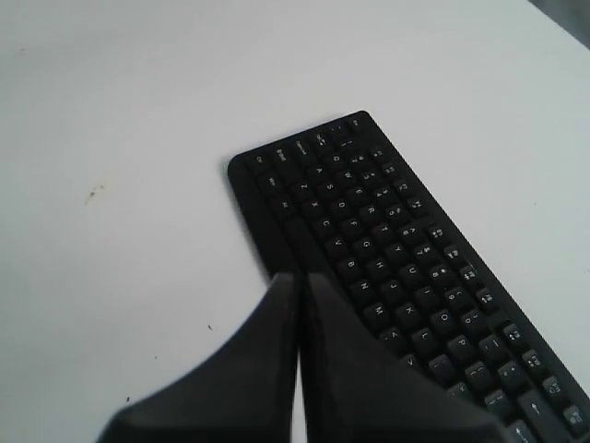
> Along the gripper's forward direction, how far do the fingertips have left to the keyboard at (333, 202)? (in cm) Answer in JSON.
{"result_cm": 23.8}
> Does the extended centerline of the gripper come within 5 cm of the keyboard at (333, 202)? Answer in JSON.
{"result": false}
